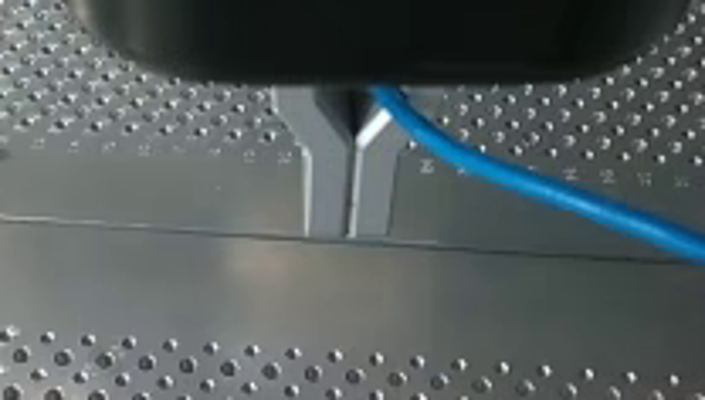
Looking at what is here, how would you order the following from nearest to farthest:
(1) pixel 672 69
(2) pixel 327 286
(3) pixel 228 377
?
(3) pixel 228 377 → (2) pixel 327 286 → (1) pixel 672 69

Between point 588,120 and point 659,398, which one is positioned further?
point 588,120

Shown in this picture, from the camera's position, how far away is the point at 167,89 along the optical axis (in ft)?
1.97

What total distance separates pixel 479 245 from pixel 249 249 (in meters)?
0.12

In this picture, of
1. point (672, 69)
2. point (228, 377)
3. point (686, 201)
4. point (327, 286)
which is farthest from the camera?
point (672, 69)

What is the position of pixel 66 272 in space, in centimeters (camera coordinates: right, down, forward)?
(-14.5, 3.7, 51.5)

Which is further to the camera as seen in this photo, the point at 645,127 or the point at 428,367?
the point at 645,127

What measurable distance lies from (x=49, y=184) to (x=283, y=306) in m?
0.15

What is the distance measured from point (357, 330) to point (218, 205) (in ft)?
0.34

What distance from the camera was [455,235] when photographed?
0.55 metres

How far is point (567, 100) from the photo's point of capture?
2.035 ft

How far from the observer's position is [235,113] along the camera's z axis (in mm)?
593

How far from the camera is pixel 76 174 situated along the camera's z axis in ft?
1.82

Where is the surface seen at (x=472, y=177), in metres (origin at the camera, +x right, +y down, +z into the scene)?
(0.066, -0.012, 0.576)

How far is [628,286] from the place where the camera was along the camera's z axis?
1.772 ft

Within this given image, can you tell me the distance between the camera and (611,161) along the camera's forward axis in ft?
1.95

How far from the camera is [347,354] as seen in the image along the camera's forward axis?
50.1 centimetres

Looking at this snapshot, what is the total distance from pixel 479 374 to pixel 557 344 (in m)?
0.04

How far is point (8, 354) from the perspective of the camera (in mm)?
485

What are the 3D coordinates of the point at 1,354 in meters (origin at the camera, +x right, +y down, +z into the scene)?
(-0.167, 0.074, 0.484)

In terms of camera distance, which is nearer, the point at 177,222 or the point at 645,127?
the point at 177,222

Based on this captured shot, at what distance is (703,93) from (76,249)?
14.90 inches

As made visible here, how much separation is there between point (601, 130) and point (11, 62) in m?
0.35
